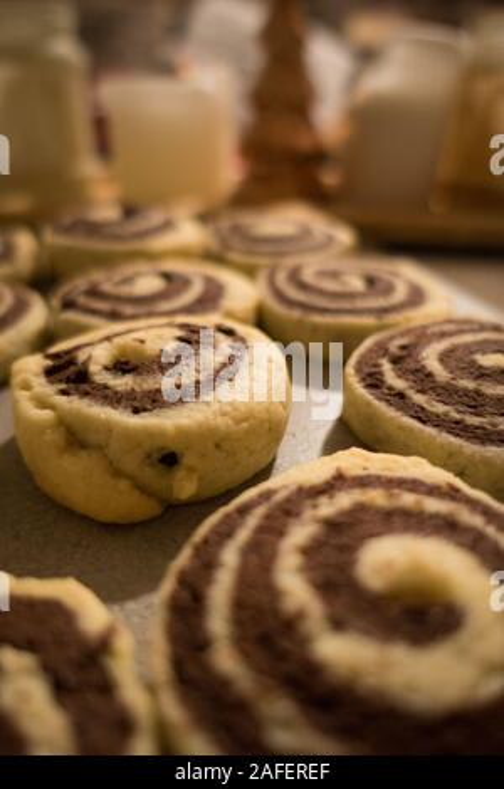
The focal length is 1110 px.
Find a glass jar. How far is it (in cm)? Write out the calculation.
Location: (402, 120)
Edges: (370, 207), (434, 26)
Size in the image = sqrt((434 - 370)**2 + (207 - 26)**2) = 192 px
Real size ~ 11.0 cm
Distance from the camera = focal length * real size / size in the image = 1110 * 11.0 / 192 = 63.6 cm
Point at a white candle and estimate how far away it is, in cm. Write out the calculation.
Location: (170, 140)
Edges: (116, 78), (219, 198)
Size in the image = sqrt((219 - 116)**2 + (198 - 78)**2) = 158 px
Real size ~ 9.4 cm
Distance from the camera = focal length * real size / size in the image = 1110 * 9.4 / 158 = 66.0 cm
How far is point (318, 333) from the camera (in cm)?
49.9
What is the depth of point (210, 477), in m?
0.423
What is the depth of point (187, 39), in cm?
81.0
